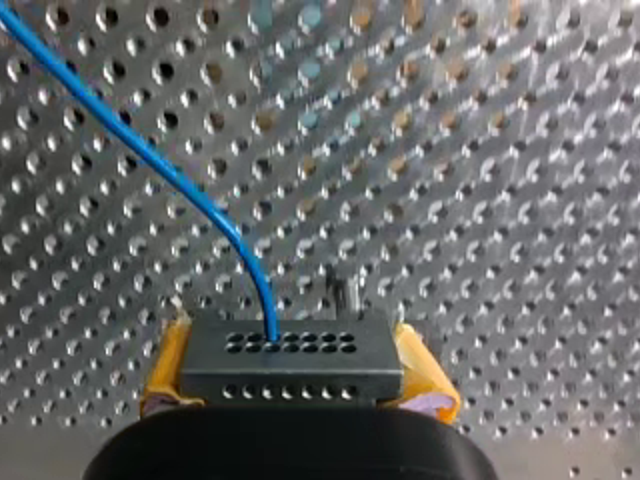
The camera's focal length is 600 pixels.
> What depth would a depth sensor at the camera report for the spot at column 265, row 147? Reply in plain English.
From the look of it, the spot at column 265, row 147 is 0.297 metres from the camera.
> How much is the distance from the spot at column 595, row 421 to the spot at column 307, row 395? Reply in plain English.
The distance from the spot at column 595, row 421 to the spot at column 307, row 395 is 0.285 metres.
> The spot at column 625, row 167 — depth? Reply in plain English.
Looking through the camera, the spot at column 625, row 167 is about 0.305 metres away.
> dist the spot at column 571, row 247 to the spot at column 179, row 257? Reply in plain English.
From the spot at column 571, row 247 to the spot at column 179, row 257 it is 0.203 metres.
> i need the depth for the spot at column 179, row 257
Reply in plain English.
The spot at column 179, row 257 is at a depth of 0.321 metres.
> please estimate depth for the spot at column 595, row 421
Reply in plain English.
The spot at column 595, row 421 appears at a camera distance of 0.342 metres.
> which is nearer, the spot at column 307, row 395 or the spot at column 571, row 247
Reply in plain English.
Between the spot at column 307, row 395 and the spot at column 571, row 247, the one that comes first in depth is the spot at column 307, row 395.
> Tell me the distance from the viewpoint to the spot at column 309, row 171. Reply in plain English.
The distance between the lens and the spot at column 309, row 171 is 0.305 metres.
